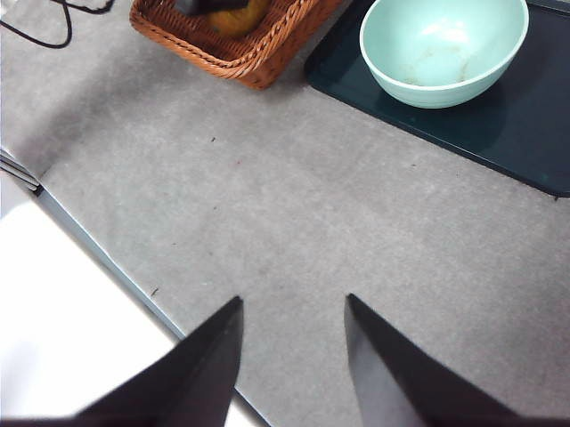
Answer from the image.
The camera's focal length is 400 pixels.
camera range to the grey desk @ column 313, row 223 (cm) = 34
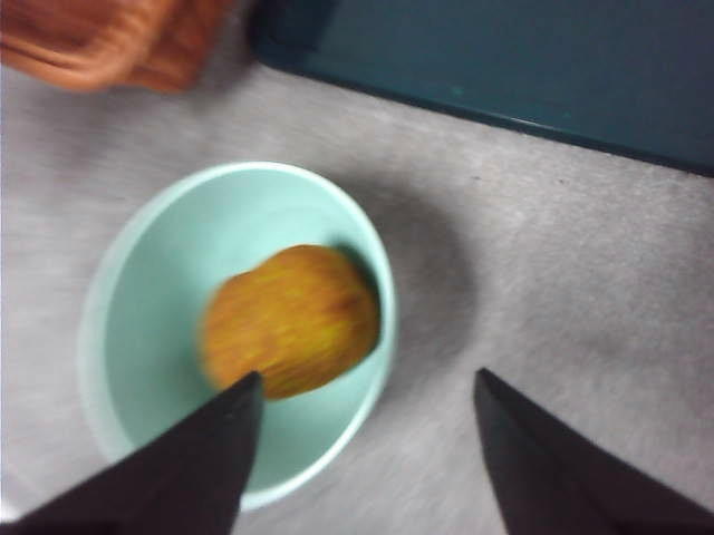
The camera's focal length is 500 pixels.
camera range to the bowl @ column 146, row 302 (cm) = 21
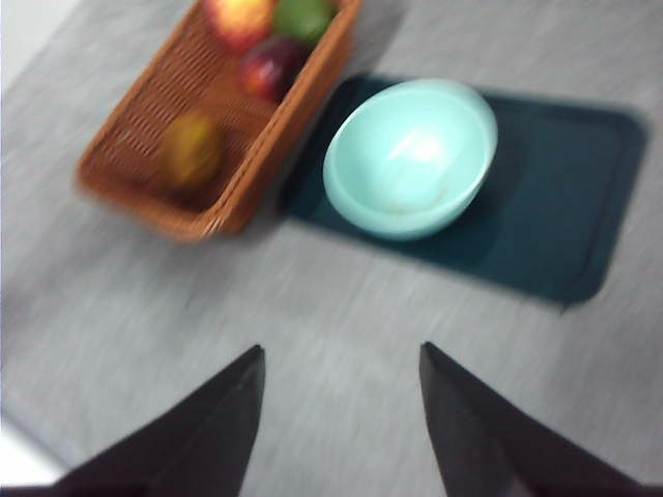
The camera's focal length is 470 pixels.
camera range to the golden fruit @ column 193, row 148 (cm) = 43
